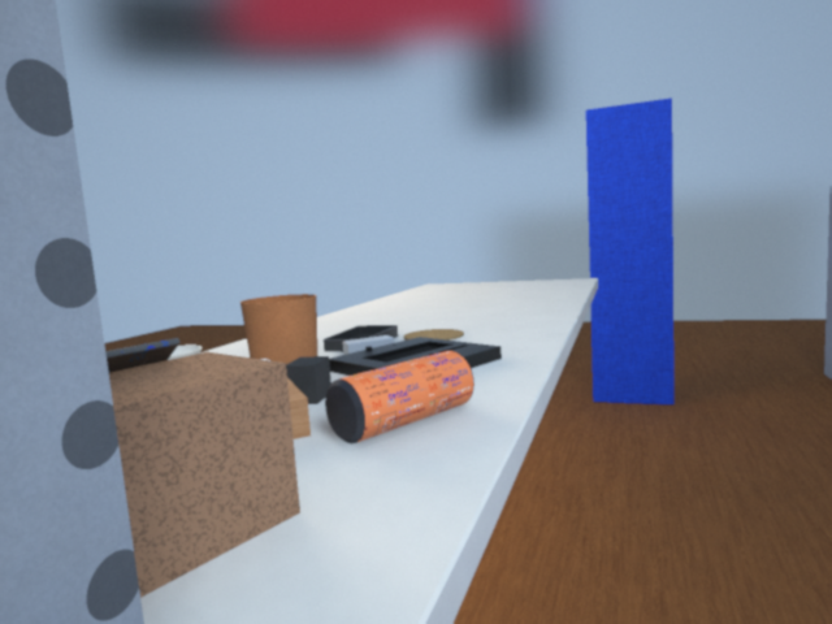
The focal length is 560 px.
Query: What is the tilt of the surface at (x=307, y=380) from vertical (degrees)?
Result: 0°
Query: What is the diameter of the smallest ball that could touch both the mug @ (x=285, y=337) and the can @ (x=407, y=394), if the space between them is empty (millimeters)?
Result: 181 millimetres
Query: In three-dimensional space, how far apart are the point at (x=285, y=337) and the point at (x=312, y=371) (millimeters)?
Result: 96 millimetres
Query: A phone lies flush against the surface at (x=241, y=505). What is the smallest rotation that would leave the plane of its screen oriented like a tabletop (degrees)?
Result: 90°
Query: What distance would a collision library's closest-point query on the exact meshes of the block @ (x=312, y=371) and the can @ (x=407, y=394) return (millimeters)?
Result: 90 millimetres
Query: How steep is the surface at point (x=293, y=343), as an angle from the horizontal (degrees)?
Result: 86°
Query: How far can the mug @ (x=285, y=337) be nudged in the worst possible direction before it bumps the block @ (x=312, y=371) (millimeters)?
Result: 42 millimetres
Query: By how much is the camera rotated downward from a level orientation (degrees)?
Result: 8°
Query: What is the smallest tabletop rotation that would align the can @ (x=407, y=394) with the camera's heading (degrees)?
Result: 49°
